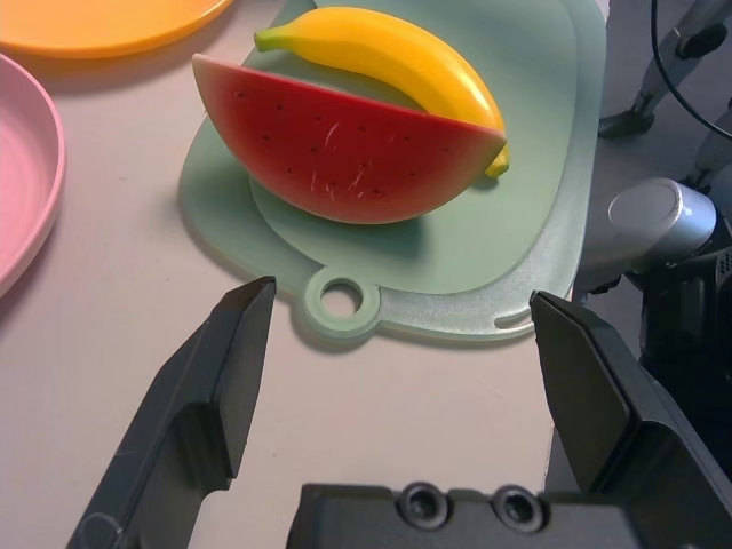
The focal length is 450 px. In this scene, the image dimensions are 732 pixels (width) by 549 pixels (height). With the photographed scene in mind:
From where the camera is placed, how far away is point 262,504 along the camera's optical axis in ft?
0.503

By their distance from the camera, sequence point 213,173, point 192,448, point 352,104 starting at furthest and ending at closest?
point 213,173 > point 352,104 > point 192,448

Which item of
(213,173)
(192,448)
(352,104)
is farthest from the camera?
(213,173)

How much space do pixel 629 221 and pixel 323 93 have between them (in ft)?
1.245

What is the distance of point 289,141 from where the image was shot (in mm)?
179

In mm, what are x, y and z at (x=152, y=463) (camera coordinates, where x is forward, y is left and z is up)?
(68, 32, -28)

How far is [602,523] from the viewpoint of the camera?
0.058m

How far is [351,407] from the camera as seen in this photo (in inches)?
6.69

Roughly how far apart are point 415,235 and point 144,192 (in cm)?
13.0

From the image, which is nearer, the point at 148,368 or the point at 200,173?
the point at 148,368

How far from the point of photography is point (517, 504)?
6.1cm

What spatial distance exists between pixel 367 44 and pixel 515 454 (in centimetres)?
20.5

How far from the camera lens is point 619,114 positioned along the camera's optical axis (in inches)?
51.06

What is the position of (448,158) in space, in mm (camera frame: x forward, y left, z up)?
(170, -31, 45)

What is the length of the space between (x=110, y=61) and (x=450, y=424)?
0.877 feet

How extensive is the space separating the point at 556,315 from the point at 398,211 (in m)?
0.091

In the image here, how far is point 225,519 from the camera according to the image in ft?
0.493

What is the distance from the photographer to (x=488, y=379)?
0.584 feet

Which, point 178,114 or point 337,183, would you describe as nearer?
point 337,183

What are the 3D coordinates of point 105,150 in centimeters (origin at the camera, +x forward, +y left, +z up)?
(22.5, 13.0, 6.4)

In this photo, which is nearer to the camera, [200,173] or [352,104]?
[352,104]

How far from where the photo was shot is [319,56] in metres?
0.244

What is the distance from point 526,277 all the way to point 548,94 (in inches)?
5.31
